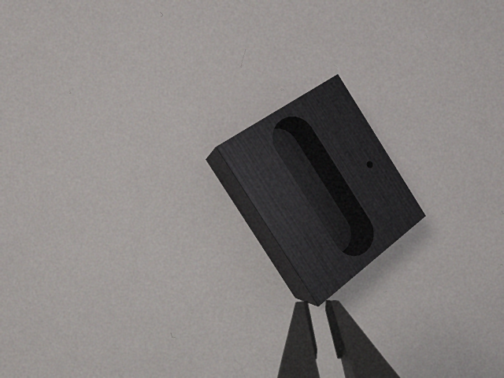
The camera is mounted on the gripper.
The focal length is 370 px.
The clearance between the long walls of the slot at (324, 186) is 2.7 cm.
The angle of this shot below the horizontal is 72 degrees.
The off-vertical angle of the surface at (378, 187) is 90 degrees.
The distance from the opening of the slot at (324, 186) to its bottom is 2.5 cm.
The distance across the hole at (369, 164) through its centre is 0.4 cm.
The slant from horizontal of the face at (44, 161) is 0 degrees.
